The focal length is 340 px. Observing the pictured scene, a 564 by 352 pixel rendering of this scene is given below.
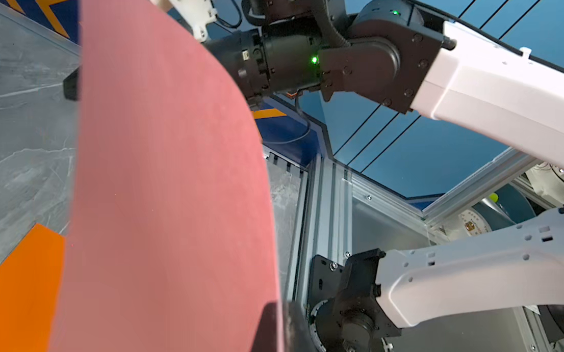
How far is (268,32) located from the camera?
10.63 inches

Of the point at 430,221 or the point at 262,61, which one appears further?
the point at 430,221

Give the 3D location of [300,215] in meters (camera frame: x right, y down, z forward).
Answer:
(0.031, 0.060, 0.611)

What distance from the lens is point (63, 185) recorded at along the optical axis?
447 mm

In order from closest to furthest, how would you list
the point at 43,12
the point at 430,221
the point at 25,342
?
1. the point at 25,342
2. the point at 43,12
3. the point at 430,221

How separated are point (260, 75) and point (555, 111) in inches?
8.15

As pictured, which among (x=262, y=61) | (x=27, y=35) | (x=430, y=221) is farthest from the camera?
(x=430, y=221)

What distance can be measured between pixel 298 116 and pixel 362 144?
0.141m

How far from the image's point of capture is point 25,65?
50.0cm

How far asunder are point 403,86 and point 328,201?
17.13 inches

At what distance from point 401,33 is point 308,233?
0.420 metres

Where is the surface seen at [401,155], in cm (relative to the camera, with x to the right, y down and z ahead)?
(24.1, -4.2, 68.8)

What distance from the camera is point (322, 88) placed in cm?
25.5

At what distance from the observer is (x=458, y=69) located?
0.719 feet

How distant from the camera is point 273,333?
0.084m

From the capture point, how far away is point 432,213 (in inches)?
30.32

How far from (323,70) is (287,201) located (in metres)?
0.388

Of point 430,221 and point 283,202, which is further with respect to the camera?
point 430,221

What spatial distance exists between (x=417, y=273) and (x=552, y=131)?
0.636 ft

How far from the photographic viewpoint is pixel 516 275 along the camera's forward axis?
0.307m

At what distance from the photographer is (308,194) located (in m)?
0.651

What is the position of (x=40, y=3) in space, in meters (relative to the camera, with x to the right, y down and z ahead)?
(-0.430, -0.289, 0.579)

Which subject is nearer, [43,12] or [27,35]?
[27,35]
